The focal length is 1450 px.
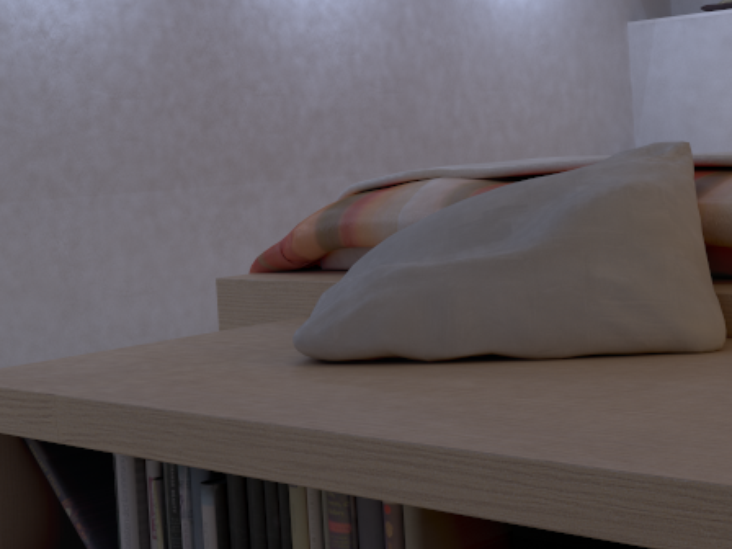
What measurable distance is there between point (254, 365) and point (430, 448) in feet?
1.78

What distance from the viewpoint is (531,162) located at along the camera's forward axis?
7.65 ft

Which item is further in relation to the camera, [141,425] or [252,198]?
[252,198]

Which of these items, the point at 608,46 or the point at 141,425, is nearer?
the point at 141,425

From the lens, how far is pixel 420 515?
1353mm

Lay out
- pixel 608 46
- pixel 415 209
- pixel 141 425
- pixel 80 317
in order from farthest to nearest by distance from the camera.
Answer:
pixel 608 46, pixel 80 317, pixel 415 209, pixel 141 425

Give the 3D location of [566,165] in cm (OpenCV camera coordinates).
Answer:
(29, -16, 216)

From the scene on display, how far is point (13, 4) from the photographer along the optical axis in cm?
337

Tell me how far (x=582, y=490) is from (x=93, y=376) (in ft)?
2.49

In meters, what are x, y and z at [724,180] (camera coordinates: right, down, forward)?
(0.46, -0.12, 1.92)

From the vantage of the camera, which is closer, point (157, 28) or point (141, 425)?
point (141, 425)

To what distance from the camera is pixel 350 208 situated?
2.28 meters

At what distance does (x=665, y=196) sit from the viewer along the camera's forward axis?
1.75 metres

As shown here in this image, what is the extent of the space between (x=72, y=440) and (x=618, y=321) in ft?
2.01

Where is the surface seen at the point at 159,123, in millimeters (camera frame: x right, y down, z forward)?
(-534, -390, 3705)

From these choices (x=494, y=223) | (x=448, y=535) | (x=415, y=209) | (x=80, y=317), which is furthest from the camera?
(x=80, y=317)

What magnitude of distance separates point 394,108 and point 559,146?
2.76ft

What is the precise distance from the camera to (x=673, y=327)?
1632 millimetres

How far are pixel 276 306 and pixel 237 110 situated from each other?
5.65 ft

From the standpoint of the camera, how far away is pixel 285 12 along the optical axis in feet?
13.2

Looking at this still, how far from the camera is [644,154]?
1.92 meters

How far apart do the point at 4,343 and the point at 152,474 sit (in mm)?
1858

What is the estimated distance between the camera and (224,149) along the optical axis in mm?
3873
